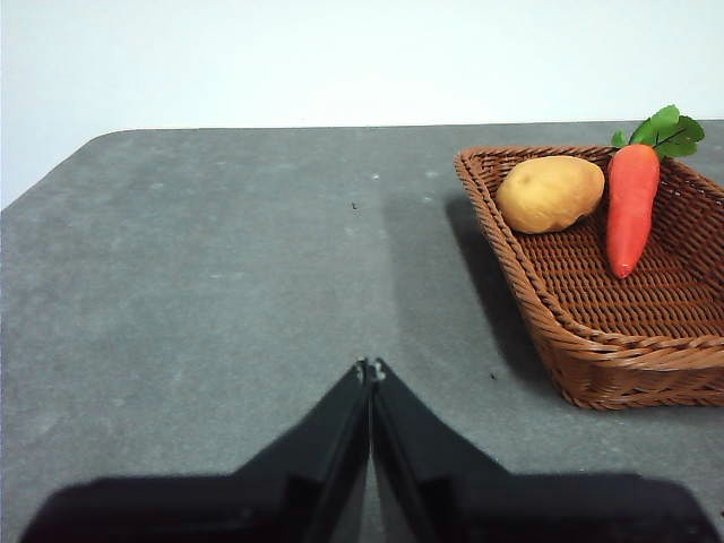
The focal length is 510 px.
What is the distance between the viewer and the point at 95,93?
27.54 inches

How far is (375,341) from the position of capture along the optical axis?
13.16 inches

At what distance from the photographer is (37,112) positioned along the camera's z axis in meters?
0.703

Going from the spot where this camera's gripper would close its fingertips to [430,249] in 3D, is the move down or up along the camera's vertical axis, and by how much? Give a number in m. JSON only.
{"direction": "up", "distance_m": 0.047}

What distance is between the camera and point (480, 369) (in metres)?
0.313

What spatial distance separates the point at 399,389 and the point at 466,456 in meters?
0.029

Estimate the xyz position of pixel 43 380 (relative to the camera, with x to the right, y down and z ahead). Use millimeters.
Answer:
(-190, 63, 300)

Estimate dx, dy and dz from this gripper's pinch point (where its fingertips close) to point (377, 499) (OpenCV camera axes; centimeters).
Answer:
(0.3, 7.9, 10.7)

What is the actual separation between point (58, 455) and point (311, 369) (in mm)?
135

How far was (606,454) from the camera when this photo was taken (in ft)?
0.856

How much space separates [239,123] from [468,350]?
55.0 cm

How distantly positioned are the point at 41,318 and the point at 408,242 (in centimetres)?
28.1

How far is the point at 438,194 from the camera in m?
0.542

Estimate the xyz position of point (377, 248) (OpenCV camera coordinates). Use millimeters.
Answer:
(6, -21, 441)

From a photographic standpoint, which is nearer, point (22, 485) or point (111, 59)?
point (22, 485)

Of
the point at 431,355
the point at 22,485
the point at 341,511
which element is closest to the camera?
the point at 341,511

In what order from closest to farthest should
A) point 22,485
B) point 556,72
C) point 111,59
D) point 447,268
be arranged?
point 22,485, point 447,268, point 111,59, point 556,72

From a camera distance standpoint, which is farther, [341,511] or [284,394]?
[284,394]

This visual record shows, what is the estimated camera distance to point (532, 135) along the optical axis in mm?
720

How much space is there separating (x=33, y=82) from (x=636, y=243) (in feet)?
2.453

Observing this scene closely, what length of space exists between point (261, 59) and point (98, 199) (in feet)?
1.009

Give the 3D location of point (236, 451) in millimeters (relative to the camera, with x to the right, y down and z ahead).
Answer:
(-67, 90, 259)

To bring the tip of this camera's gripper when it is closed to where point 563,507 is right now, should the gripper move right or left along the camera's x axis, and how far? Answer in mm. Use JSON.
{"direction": "right", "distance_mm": 20}

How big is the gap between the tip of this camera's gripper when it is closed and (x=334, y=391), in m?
0.024

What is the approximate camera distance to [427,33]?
2.296ft

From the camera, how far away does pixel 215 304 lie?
1.201ft

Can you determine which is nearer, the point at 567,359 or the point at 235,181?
the point at 567,359
